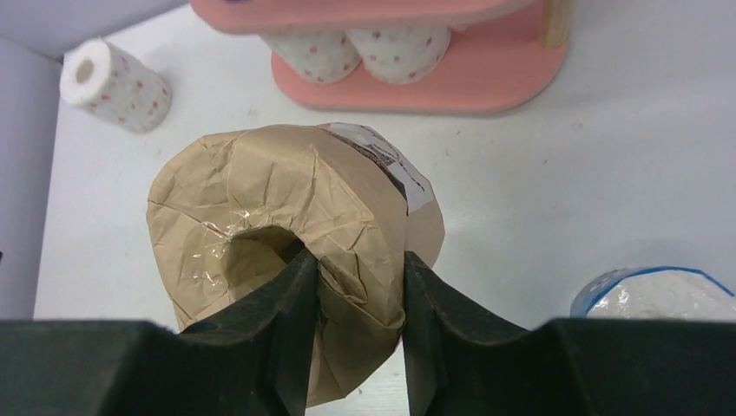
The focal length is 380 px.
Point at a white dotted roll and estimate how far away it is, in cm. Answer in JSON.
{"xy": [111, 87], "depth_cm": 56.6}
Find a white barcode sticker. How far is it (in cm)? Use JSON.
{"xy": [379, 151], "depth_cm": 15.5}
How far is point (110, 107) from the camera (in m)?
0.588
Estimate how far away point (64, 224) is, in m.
0.703
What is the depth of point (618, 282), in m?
0.292
